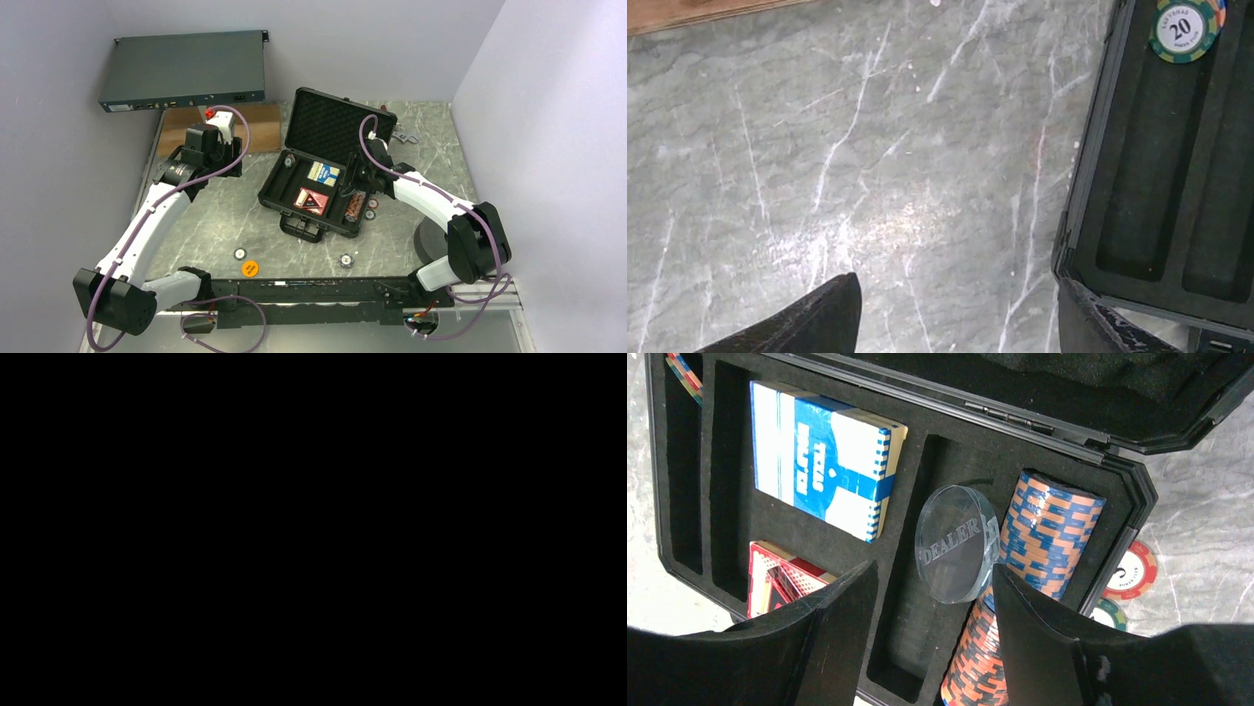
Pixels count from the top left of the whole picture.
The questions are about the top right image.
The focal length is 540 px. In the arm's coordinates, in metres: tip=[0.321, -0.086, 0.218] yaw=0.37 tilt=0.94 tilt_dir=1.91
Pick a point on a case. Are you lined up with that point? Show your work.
Case: at (1223, 149)
Spot straight below the gripper: (956, 270)
Error right in the image ≈ 0.164 m
Error up in the image ≈ 0.076 m
Image right, in the arm's axes = (cos(yaw), sin(yaw)) = (cos(0.37), sin(0.37)) = (0.932, 0.362)
Image up, in the arm's axes = (-sin(yaw), cos(yaw)) = (-0.362, 0.932)
Move = error right × image right + error up × image up = 0.164 × (0.932, 0.362) + 0.076 × (-0.362, 0.932) = (0.125, 0.130) m
New position = tip + move = (0.321, -0.086) + (0.125, 0.130) = (0.446, 0.044) m
Distance to move = √(0.125² + 0.130²) = 0.180 m
Lined up (within 0.02 m)? 0.180 ≥ 0.02, so no
